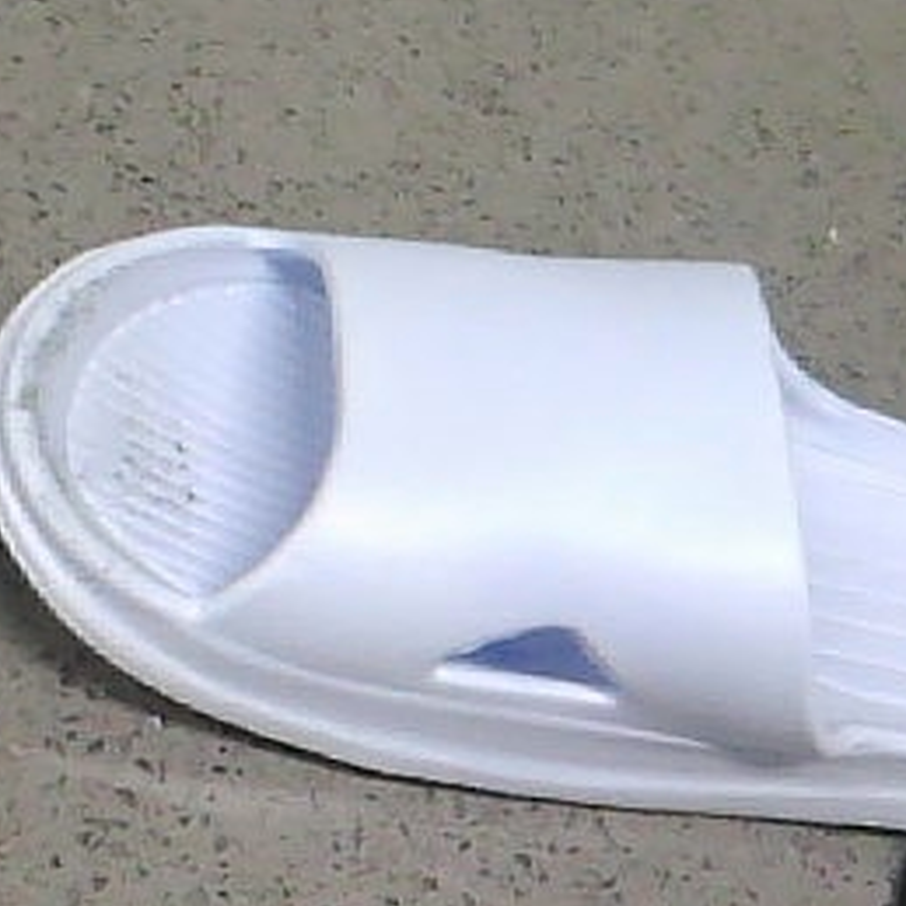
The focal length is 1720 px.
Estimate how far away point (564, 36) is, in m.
0.416
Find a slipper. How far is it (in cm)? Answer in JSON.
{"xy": [522, 526], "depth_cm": 25.9}
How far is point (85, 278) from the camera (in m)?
0.270
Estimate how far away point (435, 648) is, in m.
0.257
